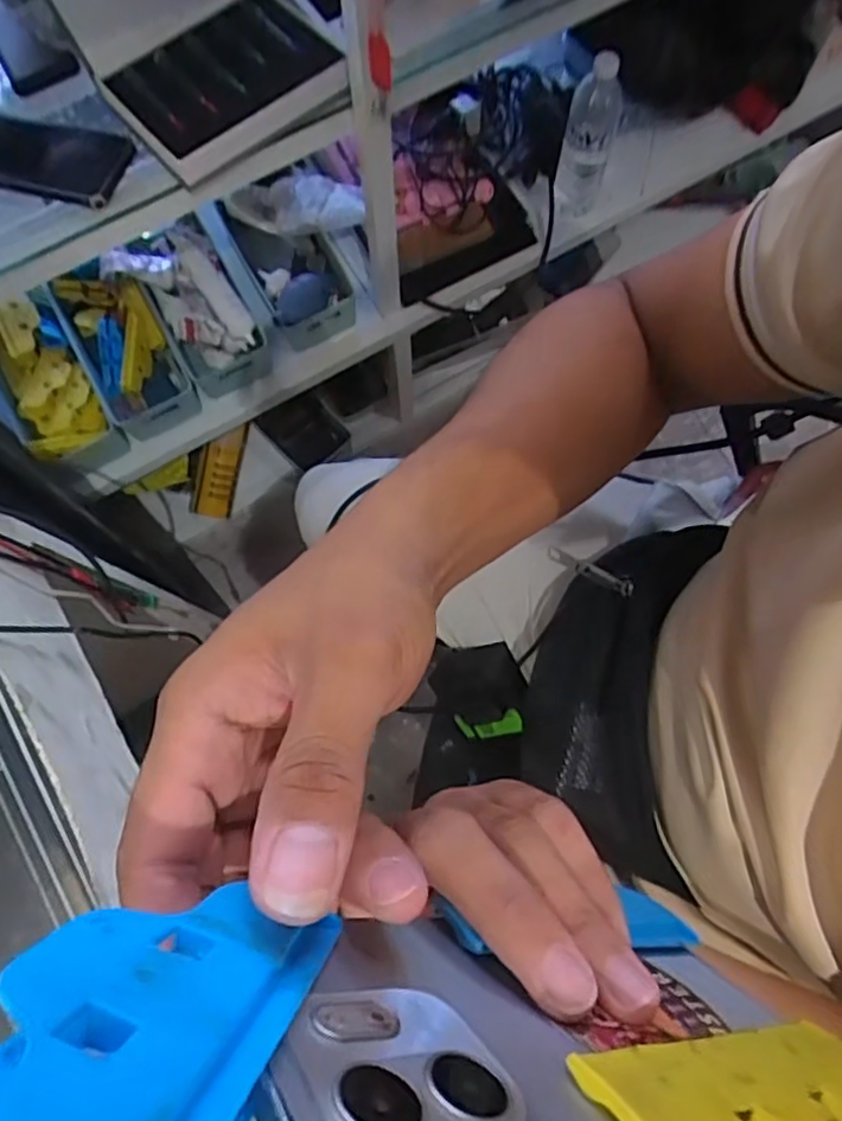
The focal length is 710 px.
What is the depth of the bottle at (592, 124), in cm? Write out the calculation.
Edge pixels: (609, 50), (572, 217)
Physical span: about 21.3 cm
Span in pixels = sqrt((609 - 572)^2 + (217 - 50)^2) = 171 px
Depth = focal length * physical span / span in pixels = 710 * 21.3 / 171 = 88.4 cm
